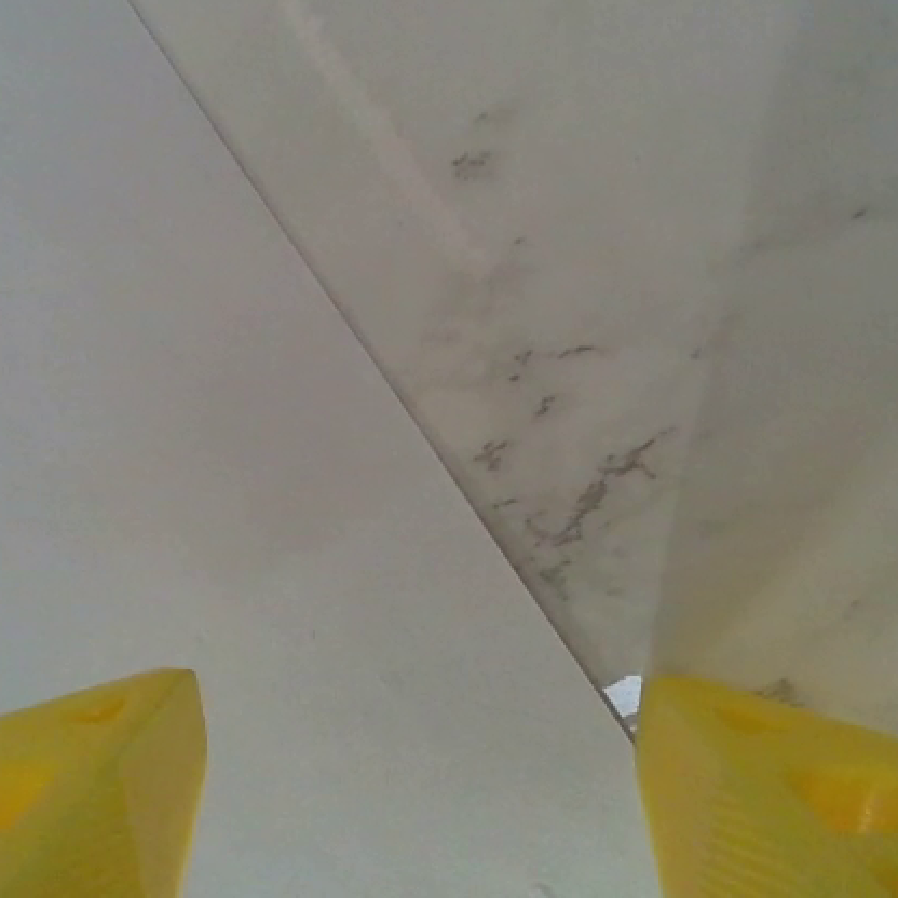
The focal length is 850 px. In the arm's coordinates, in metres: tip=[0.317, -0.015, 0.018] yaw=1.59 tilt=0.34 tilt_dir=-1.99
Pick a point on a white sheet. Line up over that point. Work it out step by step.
White sheet: at (50, 359)
Where the gripper would land: (446, 666)
Offset right in the picture ≈ -0.050 m
Offset up in the picture ≈ 0.034 m
Picture right, in the arm's axes = (cos(yaw), sin(yaw)) = (cos(1.59), sin(1.59)) = (-0.019, 1.000)
Picture up, in the arm's axes = (-sin(yaw), cos(yaw)) = (-1.000, -0.019)
Move = offset right × picture right + offset up × picture up = -0.050 × (-0.019, 1.000) + 0.034 × (-1.000, -0.019) = (-0.033, -0.051) m
Target = tip + move = (0.317, -0.015) + (-0.033, -0.051) = (0.284, -0.066) m
Distance to move = √((-0.033)² + (-0.051)²) = 0.061 m
Already lined up (within 0.02 m)? 0.061 ≥ 0.02, so no
